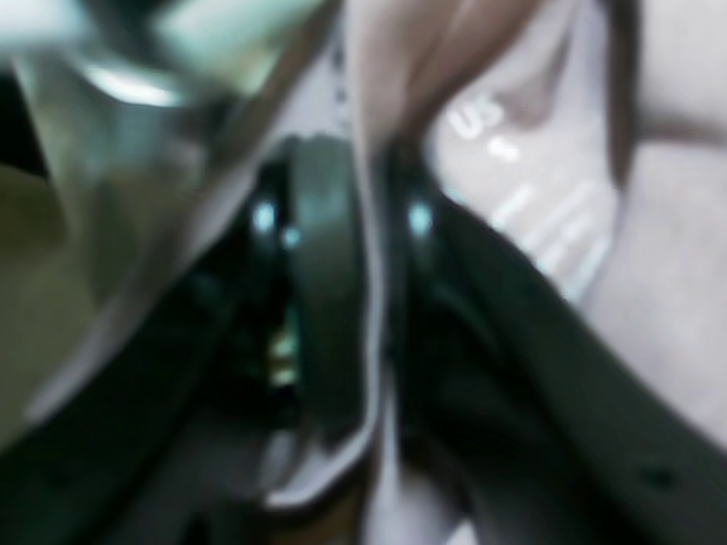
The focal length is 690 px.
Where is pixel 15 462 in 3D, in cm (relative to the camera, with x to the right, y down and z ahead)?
(-3.0, 1.6, 6.1)

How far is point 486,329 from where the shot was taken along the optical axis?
78mm

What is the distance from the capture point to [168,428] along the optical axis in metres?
0.065

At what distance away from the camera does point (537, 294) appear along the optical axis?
8.1 cm

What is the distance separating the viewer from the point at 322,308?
0.097 metres

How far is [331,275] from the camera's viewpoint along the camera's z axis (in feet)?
0.316

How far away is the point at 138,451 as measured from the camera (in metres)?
0.062

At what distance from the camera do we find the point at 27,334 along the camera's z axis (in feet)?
4.395

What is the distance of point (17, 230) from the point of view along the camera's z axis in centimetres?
137.4

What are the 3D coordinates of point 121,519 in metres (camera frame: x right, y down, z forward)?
(-0.019, 0.020, 0.056)

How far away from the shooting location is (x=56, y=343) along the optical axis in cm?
130.5
